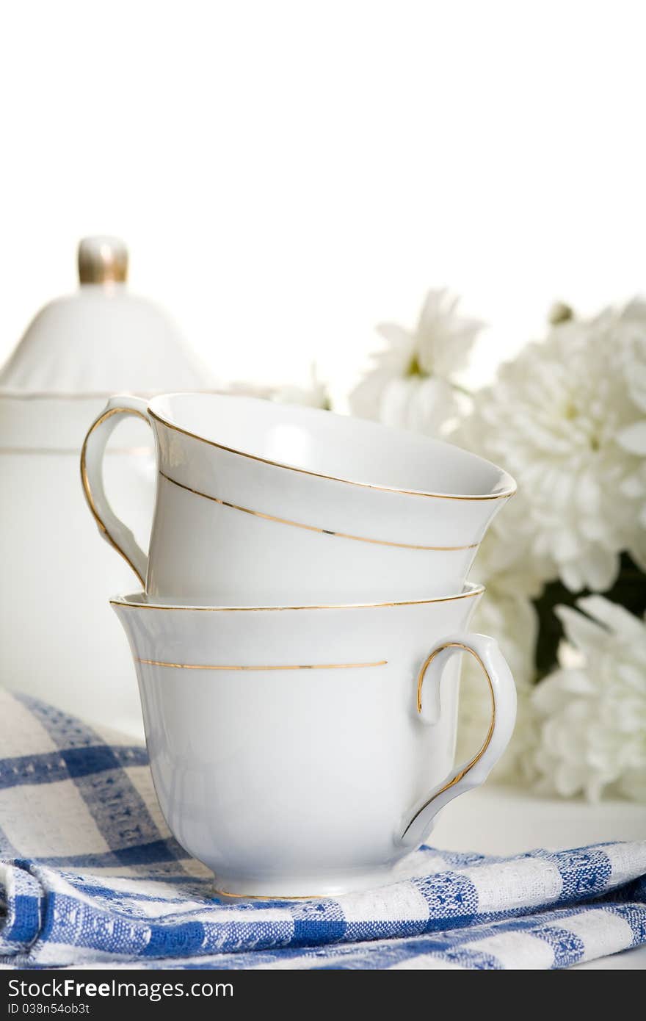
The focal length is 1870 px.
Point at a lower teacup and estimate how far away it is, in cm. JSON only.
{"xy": [310, 732], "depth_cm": 44.0}
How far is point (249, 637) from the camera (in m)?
0.43
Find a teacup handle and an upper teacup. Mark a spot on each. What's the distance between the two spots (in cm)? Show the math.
Teacup handle: at (493, 735), depth ~ 44.2 cm
Upper teacup: at (295, 503), depth ~ 43.5 cm
Difference in the image plane ~ 7.2 cm
Depth difference = 44.2 - 43.5 = 0.7 cm
Distance = sqrt(difference in the image plane**2 + depth difference**2) = sqrt(7.2**2 + 0.7**2) = 7.2 cm
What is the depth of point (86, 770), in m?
0.53
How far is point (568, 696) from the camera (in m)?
0.58
